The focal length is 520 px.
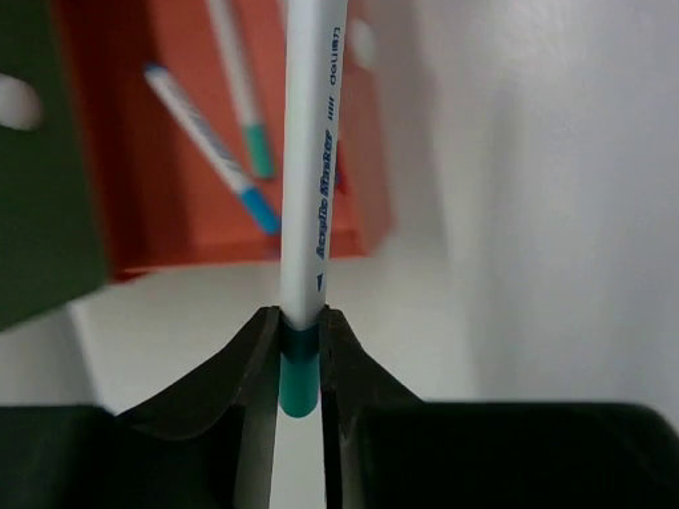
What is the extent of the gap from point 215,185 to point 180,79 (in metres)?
0.066

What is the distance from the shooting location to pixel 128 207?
1.105 feet

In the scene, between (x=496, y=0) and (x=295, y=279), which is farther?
(x=496, y=0)

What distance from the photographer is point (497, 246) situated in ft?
1.095

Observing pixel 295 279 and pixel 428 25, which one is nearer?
pixel 295 279

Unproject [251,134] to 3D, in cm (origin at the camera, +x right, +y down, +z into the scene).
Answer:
(-5.0, -6.7, 29.3)

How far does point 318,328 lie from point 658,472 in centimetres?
10.5

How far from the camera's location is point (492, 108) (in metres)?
0.315

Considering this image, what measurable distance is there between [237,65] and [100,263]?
13.0 centimetres

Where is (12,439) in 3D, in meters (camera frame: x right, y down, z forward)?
(-0.021, 0.012, 0.032)

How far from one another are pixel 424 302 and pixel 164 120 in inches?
8.20

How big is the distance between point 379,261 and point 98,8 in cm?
24.1

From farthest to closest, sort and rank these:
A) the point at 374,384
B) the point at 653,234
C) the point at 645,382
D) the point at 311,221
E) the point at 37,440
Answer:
the point at 645,382 > the point at 653,234 > the point at 311,221 > the point at 374,384 > the point at 37,440

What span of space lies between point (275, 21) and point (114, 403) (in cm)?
42.8

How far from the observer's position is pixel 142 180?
0.331 m

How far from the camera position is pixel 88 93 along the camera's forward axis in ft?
1.070

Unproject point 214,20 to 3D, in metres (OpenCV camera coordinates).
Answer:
(-0.071, -0.132, 0.291)

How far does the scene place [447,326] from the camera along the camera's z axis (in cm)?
36.1

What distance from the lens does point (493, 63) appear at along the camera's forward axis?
0.308 metres

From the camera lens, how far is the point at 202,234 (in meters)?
0.329

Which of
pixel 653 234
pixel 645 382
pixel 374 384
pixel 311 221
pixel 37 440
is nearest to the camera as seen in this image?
pixel 37 440

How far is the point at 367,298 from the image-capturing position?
381 mm
